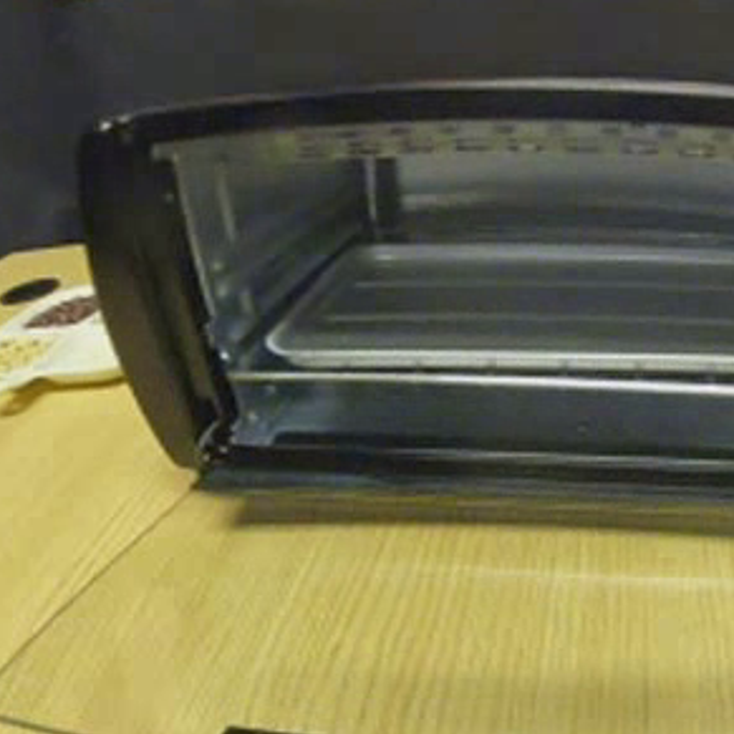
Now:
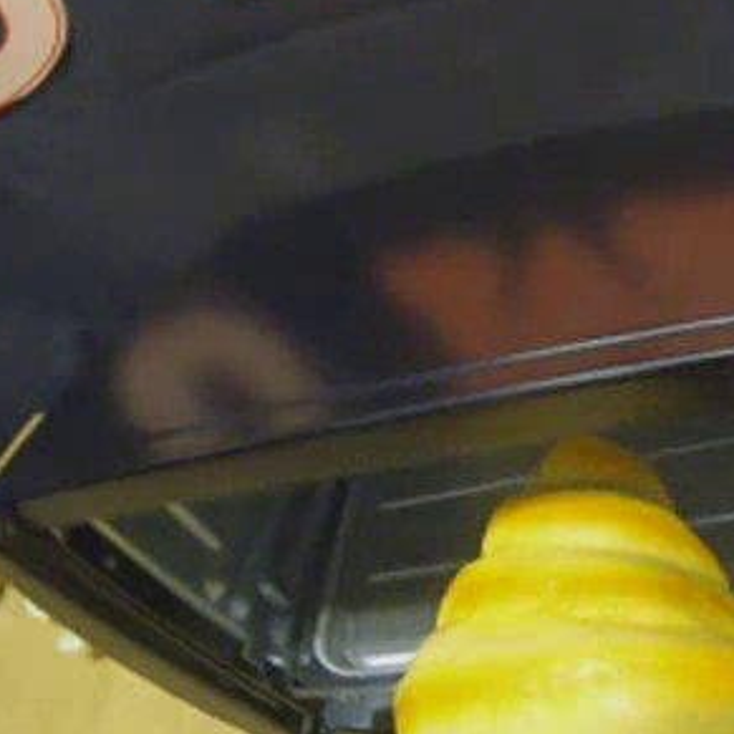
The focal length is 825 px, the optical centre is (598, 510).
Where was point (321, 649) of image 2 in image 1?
[271, 343]
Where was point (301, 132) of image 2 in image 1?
[346, 39]
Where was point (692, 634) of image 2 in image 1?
moved
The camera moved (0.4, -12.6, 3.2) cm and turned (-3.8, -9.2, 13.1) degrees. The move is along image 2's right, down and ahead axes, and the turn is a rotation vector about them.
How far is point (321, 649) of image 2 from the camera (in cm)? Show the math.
Same point in image 1: (271, 343)
Lens distortion: too large to triangulate
Depth ≈ 28.1 cm
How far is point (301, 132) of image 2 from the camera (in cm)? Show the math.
Same point in image 1: (346, 39)
Lens distortion: too large to triangulate
Depth ≈ 61.7 cm
